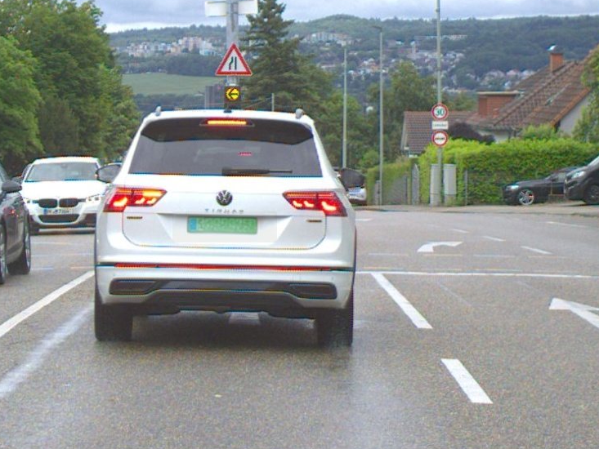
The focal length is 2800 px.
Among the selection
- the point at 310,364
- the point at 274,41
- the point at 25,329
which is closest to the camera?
the point at 310,364

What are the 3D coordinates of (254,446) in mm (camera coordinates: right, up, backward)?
(-219, -1061, -13528)

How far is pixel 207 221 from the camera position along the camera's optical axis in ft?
61.4

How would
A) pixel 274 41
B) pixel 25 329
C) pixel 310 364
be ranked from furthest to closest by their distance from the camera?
pixel 274 41 → pixel 25 329 → pixel 310 364

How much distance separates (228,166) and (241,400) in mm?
3311

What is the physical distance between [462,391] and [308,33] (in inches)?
1855

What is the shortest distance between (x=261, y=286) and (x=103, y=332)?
2.68 metres

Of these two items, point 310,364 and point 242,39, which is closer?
point 310,364

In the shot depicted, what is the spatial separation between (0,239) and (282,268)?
10351mm

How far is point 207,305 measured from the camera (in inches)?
736

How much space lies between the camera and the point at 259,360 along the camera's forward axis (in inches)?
723

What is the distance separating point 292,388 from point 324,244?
233 cm

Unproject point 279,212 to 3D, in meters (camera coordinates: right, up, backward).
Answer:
(-0.14, 0.08, -18.67)

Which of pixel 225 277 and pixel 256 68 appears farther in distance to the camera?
pixel 256 68

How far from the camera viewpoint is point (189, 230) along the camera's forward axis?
61.3 feet

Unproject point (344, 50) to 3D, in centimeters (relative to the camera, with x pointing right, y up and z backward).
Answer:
(102, 390, -6314)

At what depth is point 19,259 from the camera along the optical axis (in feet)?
94.2

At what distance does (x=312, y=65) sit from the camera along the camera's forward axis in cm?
6292

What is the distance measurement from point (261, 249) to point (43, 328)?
2.96 m

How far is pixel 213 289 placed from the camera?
1864cm

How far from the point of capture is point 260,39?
6265 cm

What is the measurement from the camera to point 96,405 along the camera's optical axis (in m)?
15.5
